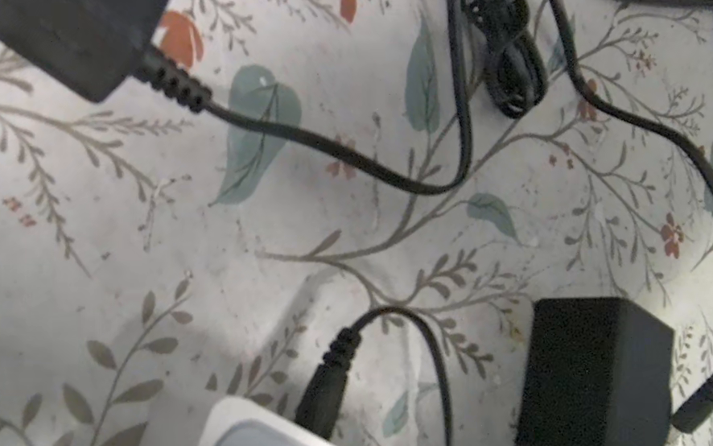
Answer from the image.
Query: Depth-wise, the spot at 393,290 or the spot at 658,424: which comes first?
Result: The spot at 393,290
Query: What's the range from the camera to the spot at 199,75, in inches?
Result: Approximately 4.6in
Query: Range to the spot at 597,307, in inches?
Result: Approximately 7.2in
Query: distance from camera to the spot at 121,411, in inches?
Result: Approximately 3.7in
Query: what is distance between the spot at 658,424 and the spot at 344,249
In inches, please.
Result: Approximately 4.5in
